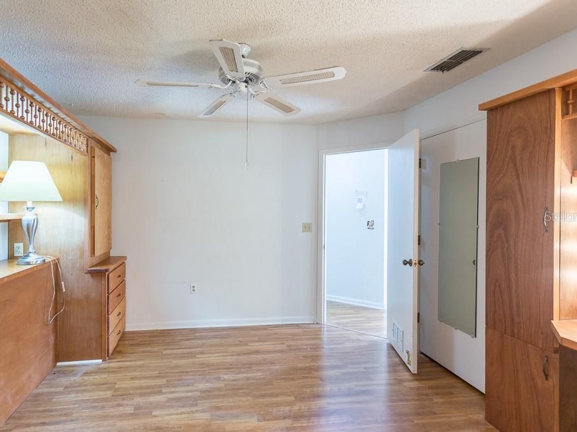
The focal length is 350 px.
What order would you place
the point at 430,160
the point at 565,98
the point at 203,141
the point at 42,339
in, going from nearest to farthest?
the point at 565,98 → the point at 42,339 → the point at 430,160 → the point at 203,141

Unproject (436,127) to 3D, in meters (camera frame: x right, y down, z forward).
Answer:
(1.31, -0.79, 3.12)

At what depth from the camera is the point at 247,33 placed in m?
1.97

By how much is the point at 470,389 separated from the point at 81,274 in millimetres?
3299

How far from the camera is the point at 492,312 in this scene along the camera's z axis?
218 cm

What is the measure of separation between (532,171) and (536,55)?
86 centimetres

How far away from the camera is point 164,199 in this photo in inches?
155

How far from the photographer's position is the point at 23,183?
93.2 inches

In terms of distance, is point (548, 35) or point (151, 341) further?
point (151, 341)

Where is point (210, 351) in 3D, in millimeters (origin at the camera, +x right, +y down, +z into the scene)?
(-743, 1297, 3281)

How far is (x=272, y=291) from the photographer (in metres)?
4.17

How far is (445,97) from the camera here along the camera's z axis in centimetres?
302

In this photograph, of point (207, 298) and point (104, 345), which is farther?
point (207, 298)

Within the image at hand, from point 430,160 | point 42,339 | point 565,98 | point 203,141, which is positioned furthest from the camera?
point 203,141

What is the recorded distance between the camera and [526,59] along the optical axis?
2298mm

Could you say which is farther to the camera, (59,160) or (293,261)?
(293,261)

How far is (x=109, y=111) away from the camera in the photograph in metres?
3.56

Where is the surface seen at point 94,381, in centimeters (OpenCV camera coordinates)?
(-151, 129, 266)

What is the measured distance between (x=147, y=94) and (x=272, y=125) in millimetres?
1539

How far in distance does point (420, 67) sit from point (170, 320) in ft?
11.6

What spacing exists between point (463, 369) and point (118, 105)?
12.7 feet

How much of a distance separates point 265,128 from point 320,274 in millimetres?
1879

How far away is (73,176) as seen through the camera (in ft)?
9.53
